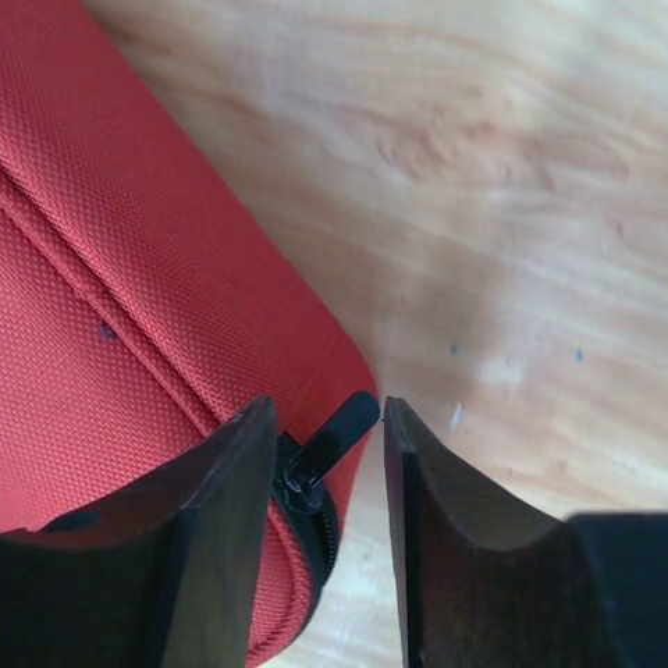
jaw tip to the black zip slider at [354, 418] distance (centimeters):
2.4
